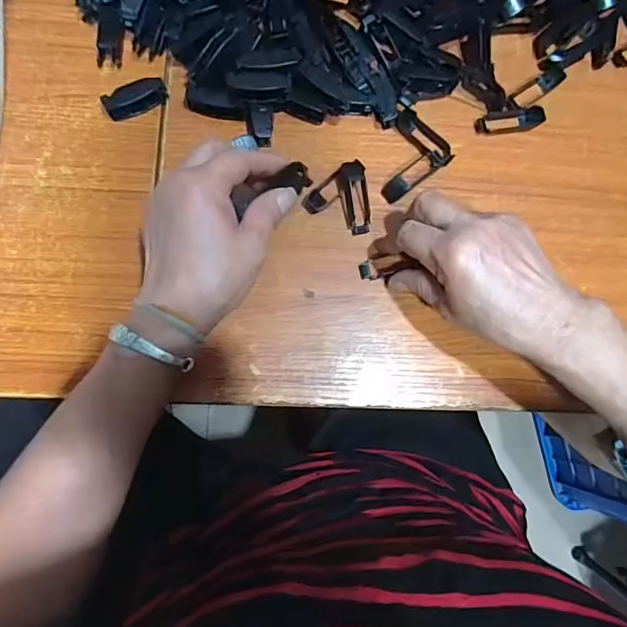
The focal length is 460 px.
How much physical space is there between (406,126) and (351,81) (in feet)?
0.188

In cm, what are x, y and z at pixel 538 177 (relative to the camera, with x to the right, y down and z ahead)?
(19.3, -11.6, 39.2)

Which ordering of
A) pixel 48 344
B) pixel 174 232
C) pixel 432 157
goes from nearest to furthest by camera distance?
pixel 174 232
pixel 48 344
pixel 432 157

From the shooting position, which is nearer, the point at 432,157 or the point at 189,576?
the point at 189,576

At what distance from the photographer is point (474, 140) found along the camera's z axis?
15.36 inches

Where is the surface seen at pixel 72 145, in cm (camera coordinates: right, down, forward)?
(-19.0, -13.3, 35.9)

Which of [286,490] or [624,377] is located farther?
[286,490]

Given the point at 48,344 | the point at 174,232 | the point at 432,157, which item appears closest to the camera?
the point at 174,232

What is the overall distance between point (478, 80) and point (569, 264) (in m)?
0.173

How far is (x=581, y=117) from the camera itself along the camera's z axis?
1.316 feet

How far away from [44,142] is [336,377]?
292mm

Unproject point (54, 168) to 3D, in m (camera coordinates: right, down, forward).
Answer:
(-0.201, -0.113, 0.354)

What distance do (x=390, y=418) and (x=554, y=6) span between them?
1.345 feet

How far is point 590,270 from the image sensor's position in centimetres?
38.2

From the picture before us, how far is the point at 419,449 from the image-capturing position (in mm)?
475

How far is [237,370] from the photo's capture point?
341 mm

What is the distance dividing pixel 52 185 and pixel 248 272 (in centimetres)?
19.1

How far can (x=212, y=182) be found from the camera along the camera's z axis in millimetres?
269

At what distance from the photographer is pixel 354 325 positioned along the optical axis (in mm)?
357

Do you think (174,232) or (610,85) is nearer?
(174,232)

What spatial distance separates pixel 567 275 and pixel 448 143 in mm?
149

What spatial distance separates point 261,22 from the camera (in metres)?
0.350

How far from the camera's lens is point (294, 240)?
0.362m
